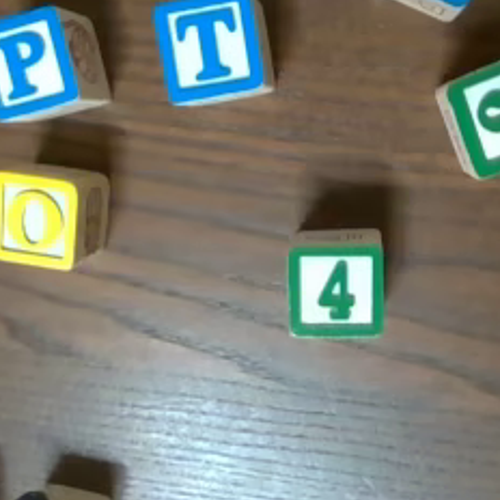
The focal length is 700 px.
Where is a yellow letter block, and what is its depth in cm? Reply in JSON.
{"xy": [48, 199], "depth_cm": 22.8}
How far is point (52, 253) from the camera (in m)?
0.232
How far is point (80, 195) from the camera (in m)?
0.229
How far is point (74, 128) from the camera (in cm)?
25.2
